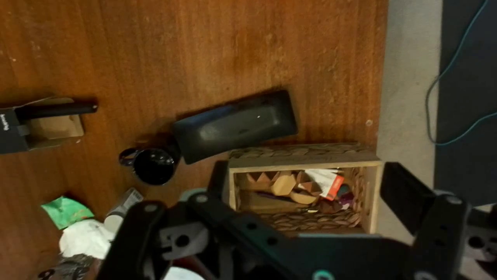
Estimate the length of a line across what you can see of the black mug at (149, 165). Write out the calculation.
Real span ≈ 7.2 cm
Opposite edges: (149, 147), (149, 184)
Span in the image = 184 - 147 = 37 px
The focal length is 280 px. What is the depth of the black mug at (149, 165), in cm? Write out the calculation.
Distance = focal length · real span / span in the image = 280 · 7.2 / 37 = 54.5 cm
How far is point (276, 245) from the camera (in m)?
0.083
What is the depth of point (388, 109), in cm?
141.1
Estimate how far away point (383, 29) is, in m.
0.577
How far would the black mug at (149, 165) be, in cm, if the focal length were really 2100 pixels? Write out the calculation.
Distance = focal length · real span / span in the image = 2100 · 7.2 / 37 = 408.6 cm
